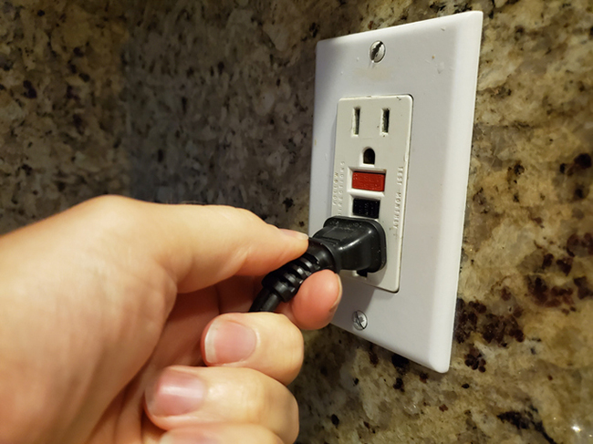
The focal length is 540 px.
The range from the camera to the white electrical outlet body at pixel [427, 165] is 17.2 cm.
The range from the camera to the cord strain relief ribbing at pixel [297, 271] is 17.6 cm.
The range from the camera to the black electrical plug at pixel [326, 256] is 17.7 cm.
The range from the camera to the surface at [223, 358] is 17.1 cm.
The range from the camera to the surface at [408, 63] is 17.5 cm.
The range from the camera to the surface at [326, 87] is 20.1 cm.
